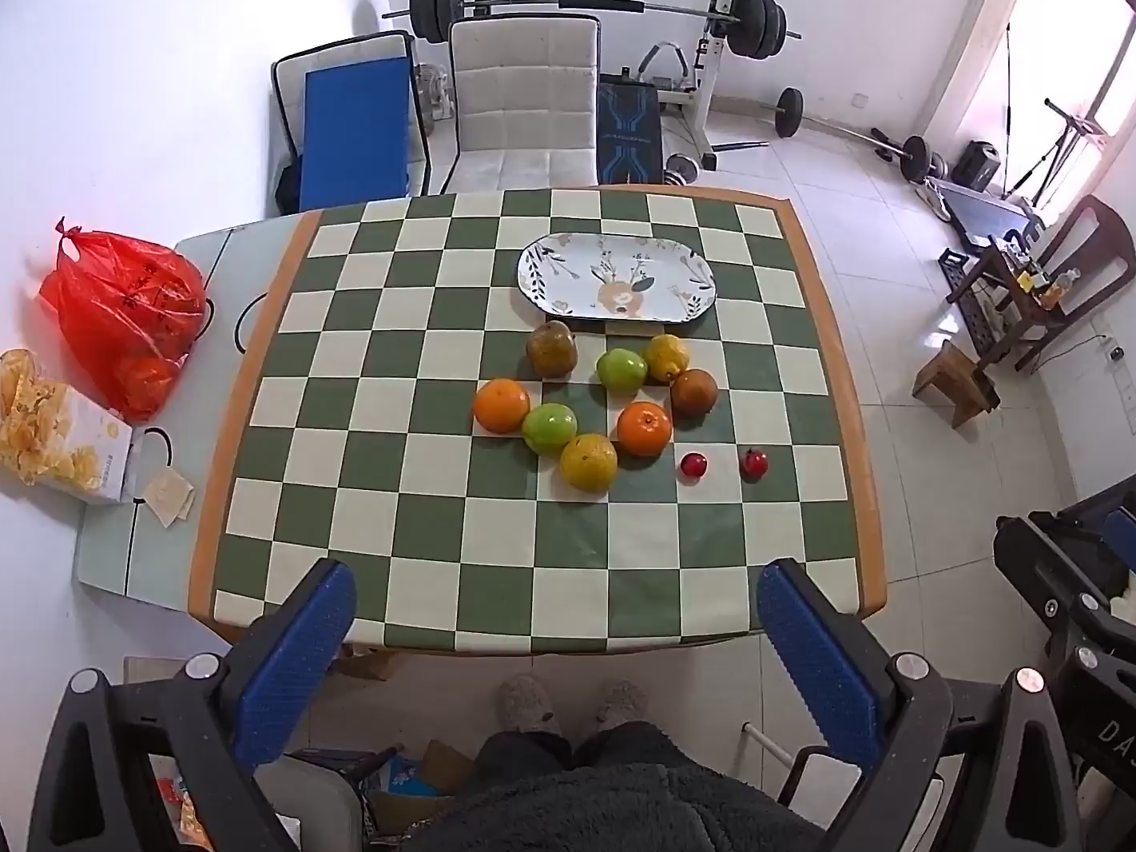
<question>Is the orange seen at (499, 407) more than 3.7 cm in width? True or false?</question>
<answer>true</answer>
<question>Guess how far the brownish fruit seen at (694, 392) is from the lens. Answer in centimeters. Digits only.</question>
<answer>55.2</answer>
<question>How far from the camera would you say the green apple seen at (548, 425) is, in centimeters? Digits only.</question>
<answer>52.9</answer>
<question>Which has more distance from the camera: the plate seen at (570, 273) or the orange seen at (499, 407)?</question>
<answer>plate</answer>
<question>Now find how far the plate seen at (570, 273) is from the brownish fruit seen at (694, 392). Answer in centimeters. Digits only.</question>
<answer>25.3</answer>
